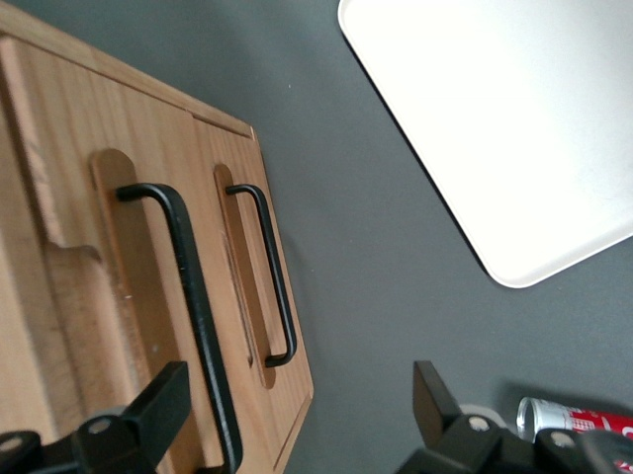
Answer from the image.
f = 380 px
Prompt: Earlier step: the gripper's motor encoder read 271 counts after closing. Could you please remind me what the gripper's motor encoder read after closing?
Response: The motor encoder read 271 counts after the gripper closed.

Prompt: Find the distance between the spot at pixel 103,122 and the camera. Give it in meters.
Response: 0.199 metres.

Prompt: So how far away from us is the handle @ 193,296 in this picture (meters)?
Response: 0.192 metres.

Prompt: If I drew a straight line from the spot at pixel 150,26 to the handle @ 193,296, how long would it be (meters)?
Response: 0.434 metres.

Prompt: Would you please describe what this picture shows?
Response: A wooden cabinet with two black handles stands on a grey surface near a white, tray-like object with rounded corners and a red and silver can, with black gripper parts visible along the bottom edge.

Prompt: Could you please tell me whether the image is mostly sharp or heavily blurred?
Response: Mostly sharp, slightly soft

